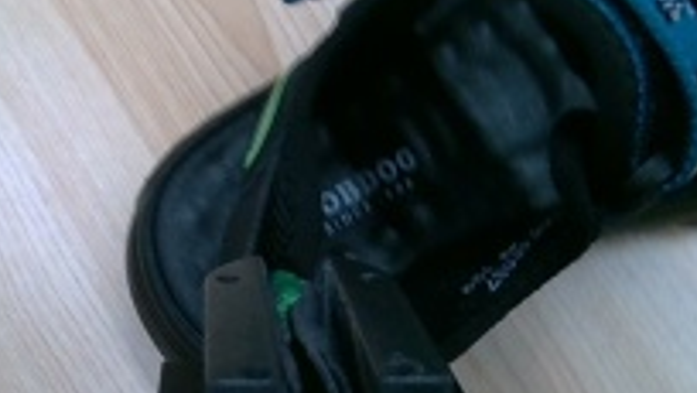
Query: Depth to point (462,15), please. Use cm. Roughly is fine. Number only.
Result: 15
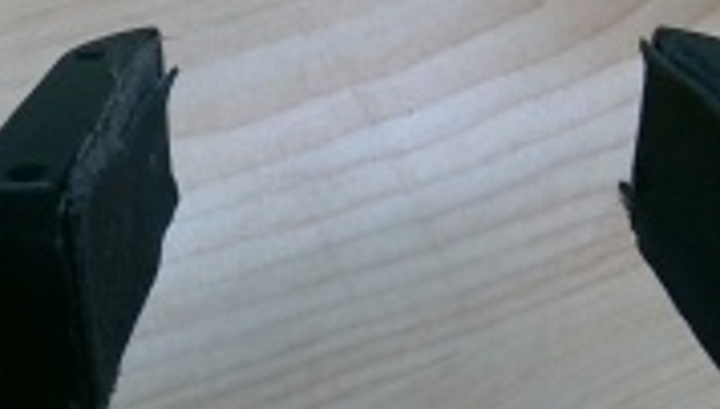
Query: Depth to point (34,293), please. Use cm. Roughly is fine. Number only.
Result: 8
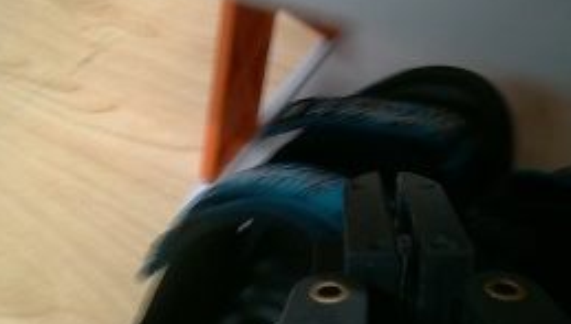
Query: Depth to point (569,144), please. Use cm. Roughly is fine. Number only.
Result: 21
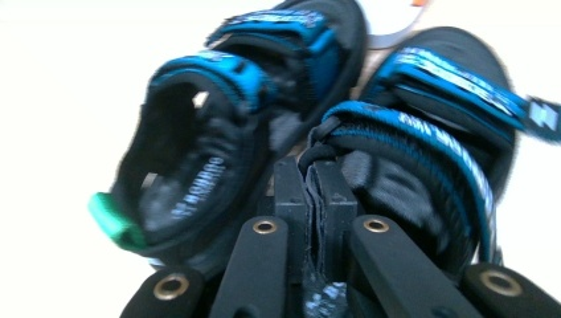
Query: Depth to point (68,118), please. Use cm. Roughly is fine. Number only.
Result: 24
